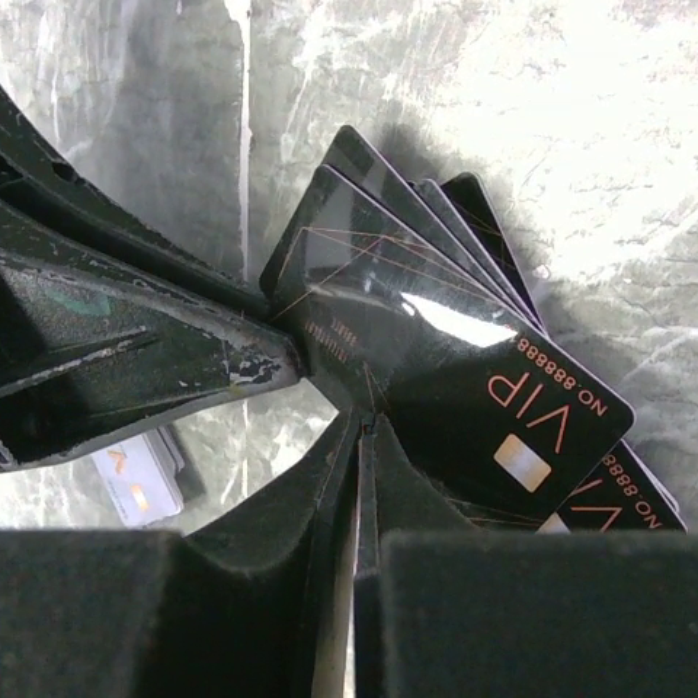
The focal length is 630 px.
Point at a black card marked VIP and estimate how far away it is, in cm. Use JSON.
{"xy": [508, 420], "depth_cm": 12.7}
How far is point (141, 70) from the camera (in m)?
0.192
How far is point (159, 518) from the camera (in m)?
0.248
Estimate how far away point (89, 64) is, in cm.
20.9
